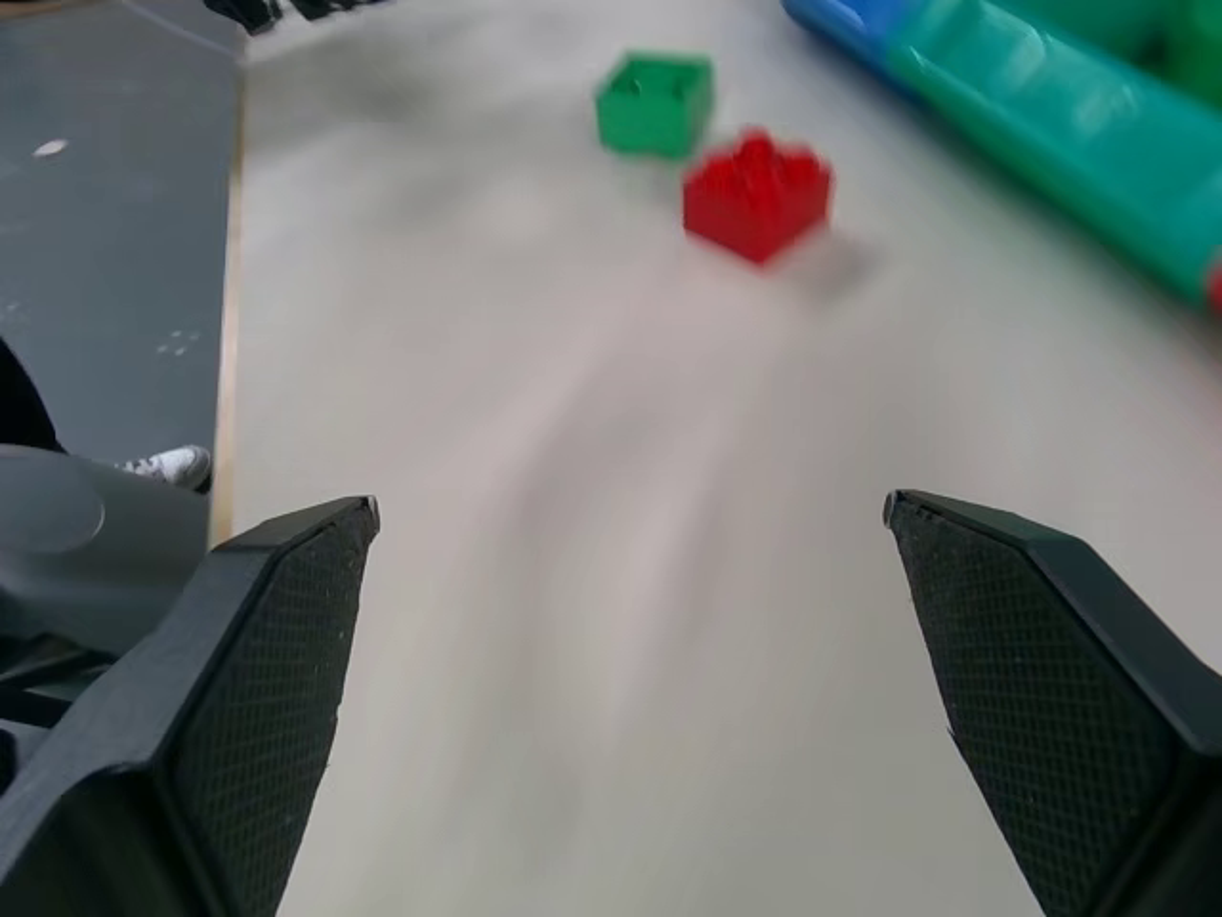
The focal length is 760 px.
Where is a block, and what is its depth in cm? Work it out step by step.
Position in the image: (655, 104)
Edges: (650, 154), (658, 55)
Apparent span = √((658 − 650)² + (154 − 55)²) = 99 px
Actual span ≈ 3.4 cm
Distance = focal length × actual span ÷ apparent span = 760 × 3.4 ÷ 99 = 26.1 cm
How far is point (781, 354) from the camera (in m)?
0.21
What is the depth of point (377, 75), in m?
0.34
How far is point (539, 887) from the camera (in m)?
0.13
